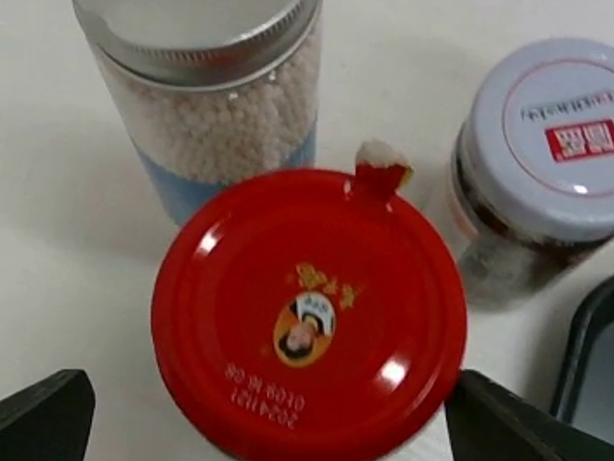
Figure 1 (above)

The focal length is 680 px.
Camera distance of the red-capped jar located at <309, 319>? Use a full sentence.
From the viewpoint of this photo, the red-capped jar located at <309, 319> is 13.4 cm away.
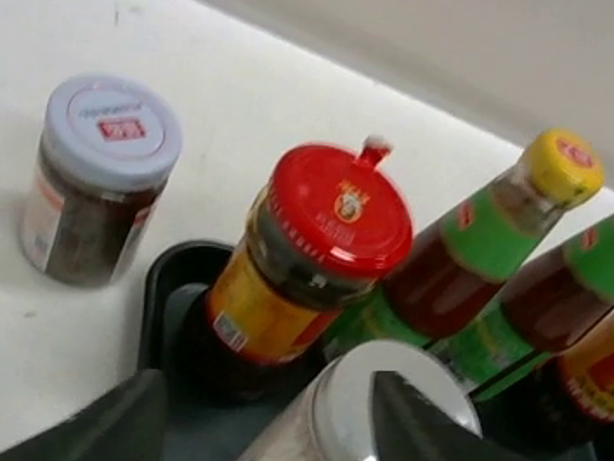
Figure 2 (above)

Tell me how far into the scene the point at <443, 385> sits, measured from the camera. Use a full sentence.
The point at <443, 385> appears at a camera distance of 22.6 cm.
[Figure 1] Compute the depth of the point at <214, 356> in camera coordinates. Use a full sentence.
The camera is separated from the point at <214, 356> by 13.1 cm.
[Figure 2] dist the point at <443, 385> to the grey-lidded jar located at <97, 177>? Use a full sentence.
The straight-line distance between the point at <443, 385> and the grey-lidded jar located at <97, 177> is 17.1 cm.
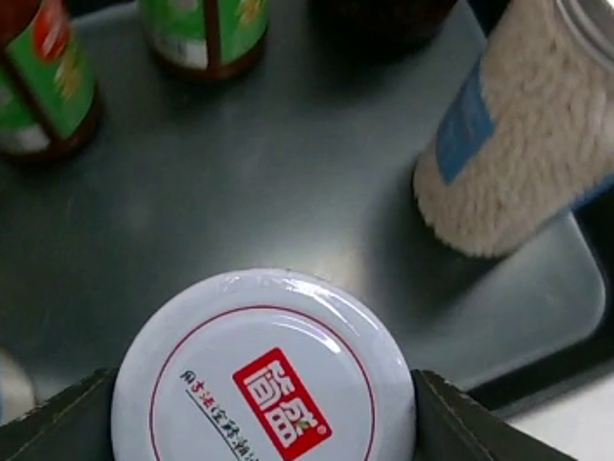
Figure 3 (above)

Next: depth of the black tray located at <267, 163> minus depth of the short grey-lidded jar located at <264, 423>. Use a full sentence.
Seen from the camera, the black tray located at <267, 163> lies further off than the short grey-lidded jar located at <264, 423> by about 16.8 cm.
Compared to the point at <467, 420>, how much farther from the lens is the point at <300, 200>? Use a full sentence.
The extra depth of the point at <300, 200> over the point at <467, 420> is 18.0 cm.
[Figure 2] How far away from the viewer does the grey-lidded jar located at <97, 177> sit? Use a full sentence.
Seen from the camera, the grey-lidded jar located at <97, 177> lies at a depth of 29.5 cm.
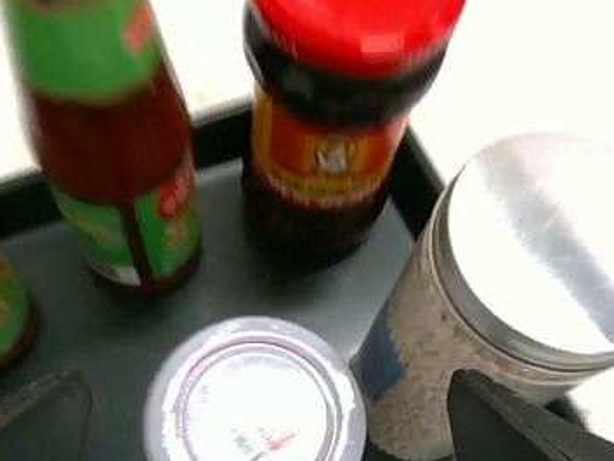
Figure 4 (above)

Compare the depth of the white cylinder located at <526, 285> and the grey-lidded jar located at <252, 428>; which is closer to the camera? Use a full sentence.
Of the two, the white cylinder located at <526, 285> and the grey-lidded jar located at <252, 428>, the one nearest the camera is the white cylinder.
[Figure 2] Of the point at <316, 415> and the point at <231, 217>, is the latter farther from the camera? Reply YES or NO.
YES
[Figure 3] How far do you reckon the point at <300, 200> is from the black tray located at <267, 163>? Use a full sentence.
A straight line from the point at <300, 200> to the black tray located at <267, 163> would be 2.1 cm long.
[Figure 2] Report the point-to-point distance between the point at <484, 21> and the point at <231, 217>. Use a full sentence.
A string stretched from the point at <484, 21> to the point at <231, 217> would measure 32.2 cm.
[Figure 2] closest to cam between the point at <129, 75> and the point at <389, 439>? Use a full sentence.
Comparing how far the point at <129, 75> and the point at <389, 439> are from the camera, the nearer is the point at <389, 439>.
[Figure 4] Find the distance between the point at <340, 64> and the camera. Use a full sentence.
The point at <340, 64> lies at roughly 19.7 cm from the camera.
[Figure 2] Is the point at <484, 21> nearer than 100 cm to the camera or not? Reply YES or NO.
YES
